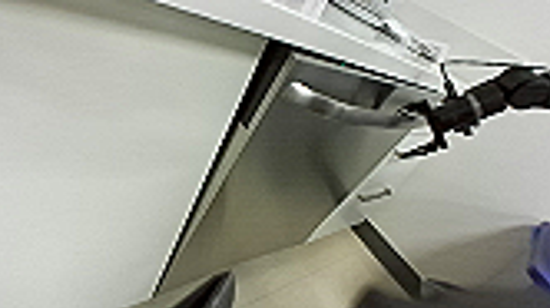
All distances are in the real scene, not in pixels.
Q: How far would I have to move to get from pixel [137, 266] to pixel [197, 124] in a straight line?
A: 415 millimetres.
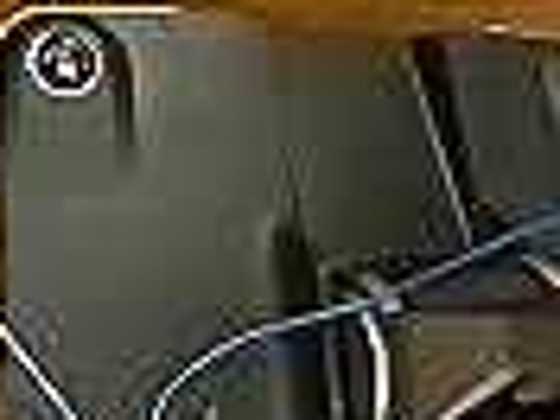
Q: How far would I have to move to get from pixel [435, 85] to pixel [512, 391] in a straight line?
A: 352 millimetres.
